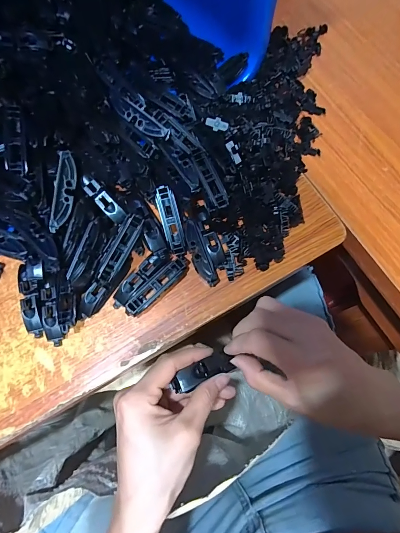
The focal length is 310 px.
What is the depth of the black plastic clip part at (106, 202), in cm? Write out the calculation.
Edge pixels: (82, 177), (122, 221)
Actual span ≈ 6.3 cm
Apparent span = sqrt((122 - 82)^2 + (221 - 177)^2) = 59 px
Distance from the camera = focal length * actual span / apparent span = 310 * 6.3 / 59 = 33.1 cm
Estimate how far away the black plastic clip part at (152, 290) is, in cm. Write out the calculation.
Edge pixels: (126, 312), (187, 261)
Actual span ≈ 8.5 cm
Apparent span = sqrt((187 - 126)^2 + (312 - 261)^2) = 80 px
Distance from the camera = focal length * actual span / apparent span = 310 * 8.5 / 80 = 32.9 cm
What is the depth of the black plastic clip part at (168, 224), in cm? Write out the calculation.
Edge pixels: (161, 185), (181, 254)
Actual span ≈ 7.9 cm
Apparent span = sqrt((181 - 161)^2 + (254 - 185)^2) = 72 px
Distance from the camera = focal length * actual span / apparent span = 310 * 7.9 / 72 = 34.0 cm
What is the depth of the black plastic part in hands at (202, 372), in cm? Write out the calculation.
Edge pixels: (170, 388), (232, 356)
Actual span ≈ 5.6 cm
Apparent span = sqrt((232 - 170)^2 + (388 - 356)^2) = 70 px
Distance from the camera = focal length * actual span / apparent span = 310 * 5.6 / 70 = 24.8 cm
